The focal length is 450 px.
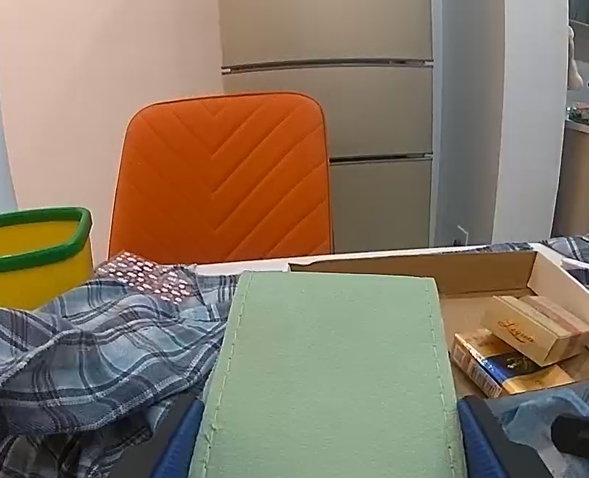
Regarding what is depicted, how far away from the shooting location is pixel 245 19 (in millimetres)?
962

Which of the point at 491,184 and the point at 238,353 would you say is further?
the point at 491,184

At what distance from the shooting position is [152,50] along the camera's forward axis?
1.431 metres

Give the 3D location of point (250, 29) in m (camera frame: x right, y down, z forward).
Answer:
(-0.112, -0.500, 0.972)

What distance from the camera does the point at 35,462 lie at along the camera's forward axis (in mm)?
193

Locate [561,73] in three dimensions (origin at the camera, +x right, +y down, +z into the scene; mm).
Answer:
(804, -536, 1121)

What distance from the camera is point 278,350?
0.126 meters

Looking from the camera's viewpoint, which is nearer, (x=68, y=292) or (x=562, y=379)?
(x=562, y=379)

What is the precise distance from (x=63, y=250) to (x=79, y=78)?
139.3cm

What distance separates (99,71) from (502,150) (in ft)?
4.567

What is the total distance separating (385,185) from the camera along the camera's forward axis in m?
1.134

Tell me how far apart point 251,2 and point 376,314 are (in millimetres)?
1014

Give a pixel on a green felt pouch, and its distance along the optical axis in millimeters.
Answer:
(330,413), 109 millimeters

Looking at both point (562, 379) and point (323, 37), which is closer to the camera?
point (562, 379)

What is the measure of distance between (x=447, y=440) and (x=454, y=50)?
160.8 centimetres

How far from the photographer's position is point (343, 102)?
3.447 feet

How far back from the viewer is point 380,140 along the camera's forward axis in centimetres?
109.3

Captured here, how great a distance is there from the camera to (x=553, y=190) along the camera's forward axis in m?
1.262
